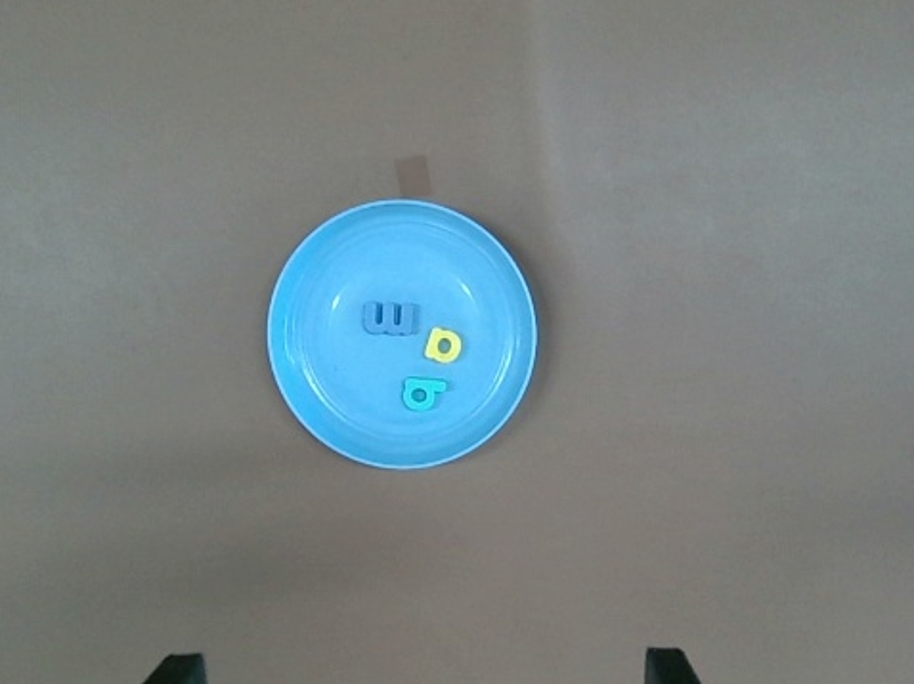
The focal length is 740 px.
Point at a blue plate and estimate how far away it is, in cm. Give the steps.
Location: (400, 320)
Edge pixels: (305, 238), (496, 429)
Span in pixels = √((496 − 305)² + (429 − 238)²) = 270 px
Actual span ≈ 19.7 cm
Distance = focal length × actual span / span in pixels = 740 × 19.7 / 270 = 54.0 cm
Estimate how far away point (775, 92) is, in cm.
54.3
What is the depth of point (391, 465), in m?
0.556
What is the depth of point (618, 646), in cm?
59.5
